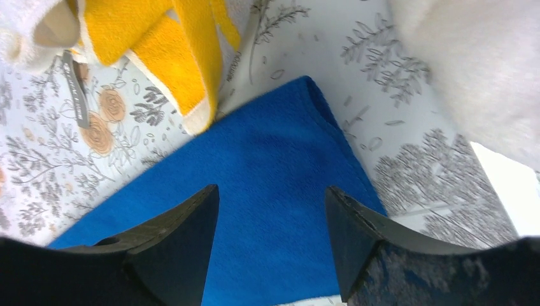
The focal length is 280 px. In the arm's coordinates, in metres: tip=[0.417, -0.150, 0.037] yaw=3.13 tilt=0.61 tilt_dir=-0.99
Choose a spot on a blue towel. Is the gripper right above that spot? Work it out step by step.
Blue towel: pixel (272, 153)
Spot straight below the gripper: (289, 166)
Gap right in the image ≈ -0.011 m
Gap up in the image ≈ 0.008 m
Image right, in the arm's axes = (cos(yaw), sin(yaw)) = (cos(3.13), sin(3.13)) = (-1.000, 0.012)
Image up, in the arm's axes = (-sin(yaw), cos(yaw)) = (-0.012, -1.000)
Move = gap right × image right + gap up × image up = -0.011 × (-1.000, 0.012) + 0.008 × (-0.012, -1.000) = (0.011, -0.008) m
New position = tip + move = (0.417, -0.150) + (0.011, -0.008) = (0.428, -0.158) m
Distance to move = √(0.011² + (-0.008)²) = 0.014 m
Lined up (within 0.02 m)? 0.014 < 0.02, so yes
